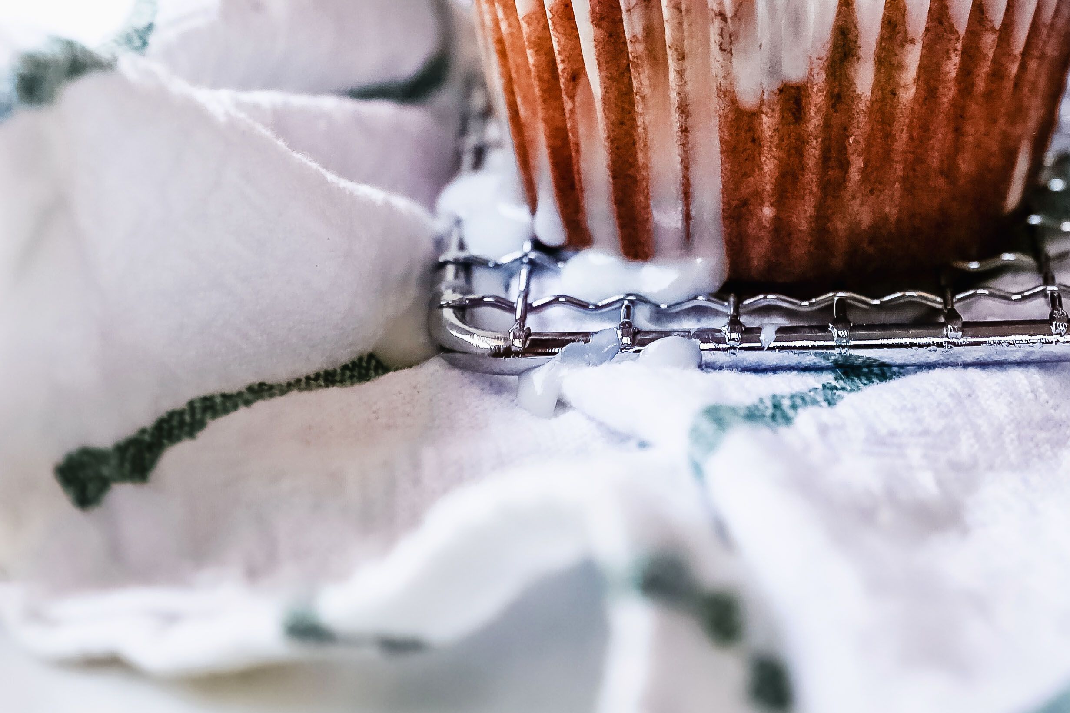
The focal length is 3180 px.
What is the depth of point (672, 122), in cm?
34.8
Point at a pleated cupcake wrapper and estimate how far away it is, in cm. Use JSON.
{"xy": [775, 112], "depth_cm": 34.5}
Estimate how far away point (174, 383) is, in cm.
31.3
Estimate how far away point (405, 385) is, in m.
0.323
